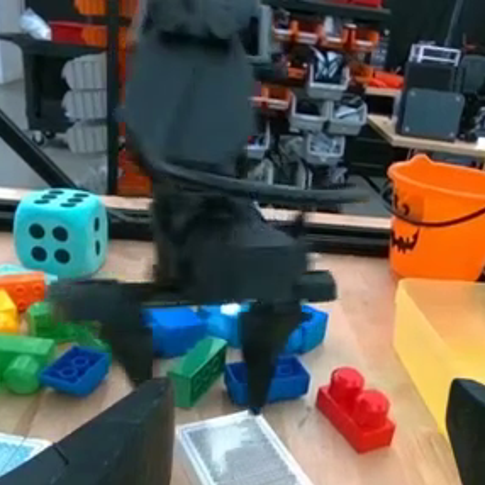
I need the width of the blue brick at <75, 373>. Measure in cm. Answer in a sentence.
The blue brick at <75, 373> is approximately 4.1 cm in width.
